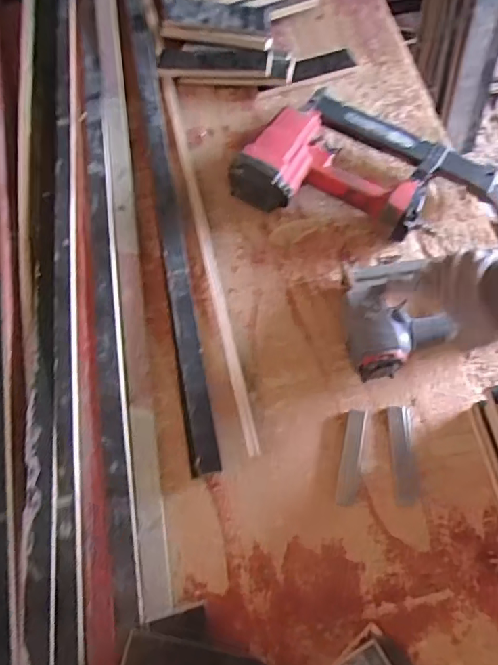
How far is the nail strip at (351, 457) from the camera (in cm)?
59.5
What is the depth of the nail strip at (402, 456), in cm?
59.8
